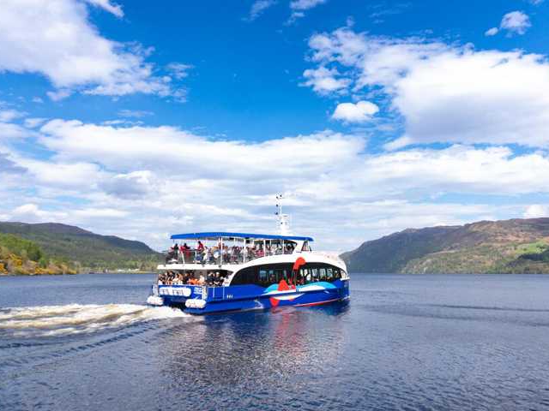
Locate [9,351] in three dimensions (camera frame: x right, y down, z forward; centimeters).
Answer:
(-1580, 876, 2741)

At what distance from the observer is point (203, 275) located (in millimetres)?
46838

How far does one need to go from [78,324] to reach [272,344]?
16.2 m

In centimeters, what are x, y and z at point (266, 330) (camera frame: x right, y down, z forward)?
(-68, 1073, 3828)

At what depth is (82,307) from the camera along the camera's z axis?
153ft

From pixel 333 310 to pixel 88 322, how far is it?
2759 centimetres

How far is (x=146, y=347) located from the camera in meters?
30.6

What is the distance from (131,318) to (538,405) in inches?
1267

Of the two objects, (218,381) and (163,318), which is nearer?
(218,381)

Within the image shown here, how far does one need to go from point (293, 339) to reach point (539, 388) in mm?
17177

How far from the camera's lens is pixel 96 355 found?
90.9 feet

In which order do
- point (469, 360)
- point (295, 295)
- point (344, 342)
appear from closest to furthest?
point (469, 360)
point (344, 342)
point (295, 295)

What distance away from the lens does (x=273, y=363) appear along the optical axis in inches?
1069

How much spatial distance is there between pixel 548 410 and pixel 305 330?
2188 cm

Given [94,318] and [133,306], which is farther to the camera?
[133,306]

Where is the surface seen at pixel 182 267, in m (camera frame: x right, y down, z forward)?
(-9.42, 6.44, 46.28)

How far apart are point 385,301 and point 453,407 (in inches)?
2124

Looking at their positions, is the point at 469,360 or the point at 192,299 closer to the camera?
the point at 469,360

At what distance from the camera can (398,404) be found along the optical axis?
20174 mm

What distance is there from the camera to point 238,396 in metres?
20.9

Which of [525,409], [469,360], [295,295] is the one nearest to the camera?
[525,409]

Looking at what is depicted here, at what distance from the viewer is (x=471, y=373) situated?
2516 centimetres

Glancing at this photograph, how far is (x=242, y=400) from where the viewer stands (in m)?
20.5
